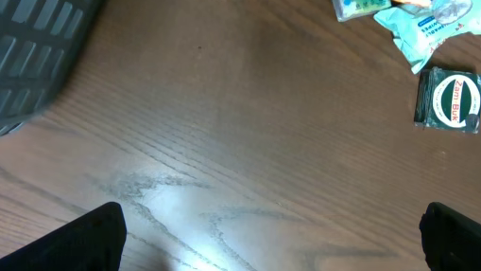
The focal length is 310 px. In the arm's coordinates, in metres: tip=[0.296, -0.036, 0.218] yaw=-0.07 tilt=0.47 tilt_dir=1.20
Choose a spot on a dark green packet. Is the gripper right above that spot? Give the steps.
Dark green packet: at (450, 91)
Spot straight below the gripper: (237, 142)
Error right in the picture ≈ 0.222 m
Error up in the picture ≈ 0.055 m
Picture right, in the arm's axes = (cos(yaw), sin(yaw)) = (cos(-0.07), sin(-0.07)) = (0.998, -0.070)
Picture up, in the arm's axes = (-sin(yaw), cos(yaw)) = (0.070, 0.998)
Move = error right × picture right + error up × picture up = 0.222 × (0.998, -0.070) + 0.055 × (0.070, 0.998) = (0.225, 0.039) m
New position = tip + move = (0.296, -0.036) + (0.225, 0.039) = (0.521, 0.003) m
Distance to move = √(0.225² + 0.039²) = 0.228 m
Lined up (within 0.02 m)? 0.228 ≥ 0.02, so no
